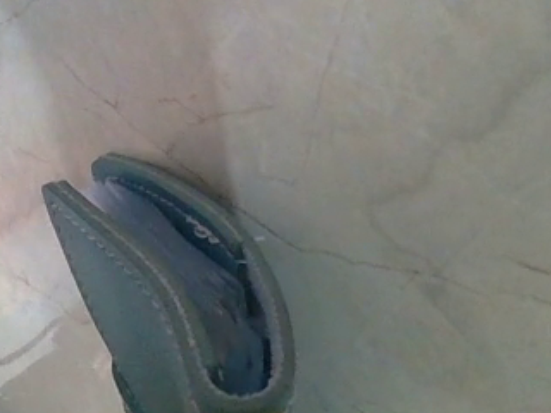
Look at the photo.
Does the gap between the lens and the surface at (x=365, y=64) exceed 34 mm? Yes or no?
yes
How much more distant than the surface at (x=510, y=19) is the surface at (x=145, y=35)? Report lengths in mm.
approximately 40 mm
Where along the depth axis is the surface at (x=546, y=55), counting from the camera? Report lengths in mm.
approximately 66 mm
